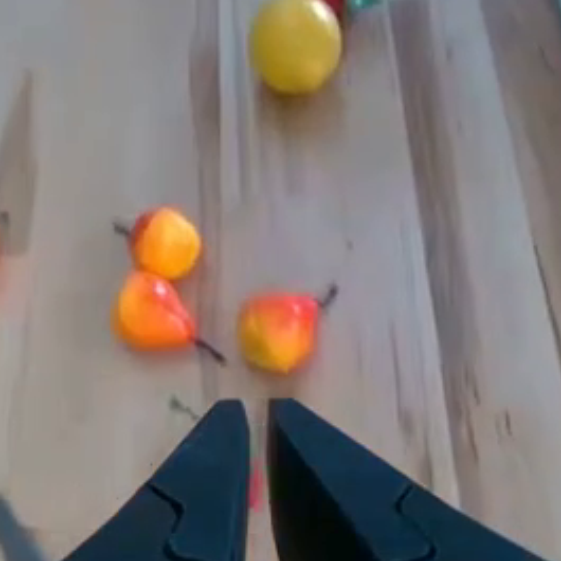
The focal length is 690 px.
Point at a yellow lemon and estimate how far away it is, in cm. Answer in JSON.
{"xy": [297, 28], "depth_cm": 30.9}
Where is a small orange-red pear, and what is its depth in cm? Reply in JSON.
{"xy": [278, 316], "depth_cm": 26.3}
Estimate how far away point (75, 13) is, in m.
0.389
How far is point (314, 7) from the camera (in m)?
0.310
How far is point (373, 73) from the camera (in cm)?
33.5
